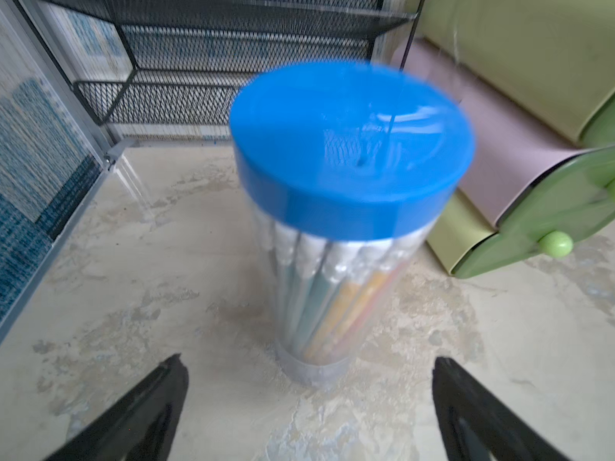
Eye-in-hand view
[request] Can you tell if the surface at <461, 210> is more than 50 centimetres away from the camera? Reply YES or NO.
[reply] NO
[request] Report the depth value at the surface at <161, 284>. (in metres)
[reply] Approx. 0.260 metres
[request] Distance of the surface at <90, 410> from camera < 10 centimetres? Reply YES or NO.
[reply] NO
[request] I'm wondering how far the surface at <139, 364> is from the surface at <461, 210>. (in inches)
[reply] Approx. 12.2 inches
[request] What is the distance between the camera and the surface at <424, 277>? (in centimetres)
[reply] Approx. 26.9 centimetres
